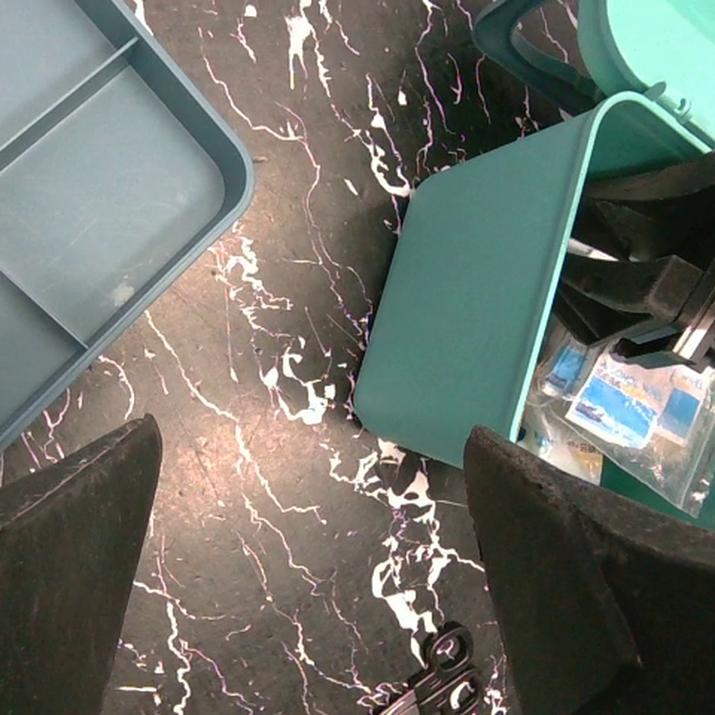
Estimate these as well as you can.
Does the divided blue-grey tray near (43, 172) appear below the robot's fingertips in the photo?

no

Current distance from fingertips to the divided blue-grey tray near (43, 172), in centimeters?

approx. 17.4 cm

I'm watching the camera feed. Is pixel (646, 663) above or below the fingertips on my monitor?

below

